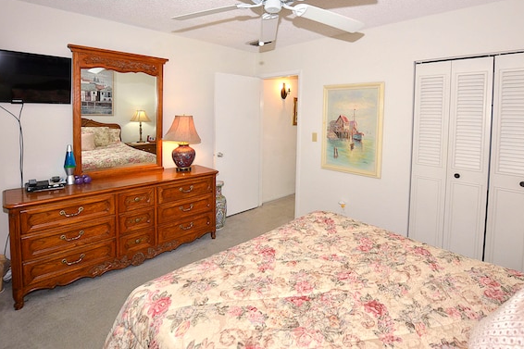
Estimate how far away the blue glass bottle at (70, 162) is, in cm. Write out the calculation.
Opposite edges: (69, 144), (69, 185)
True size ≈ 37.8 cm
Size in pixels = 185 - 144 = 41 px
Focal length ≈ 300 px
Distance from the camera = focal length * true size / size in pixels = 300 * 37.8 / 41 = 276.6 cm
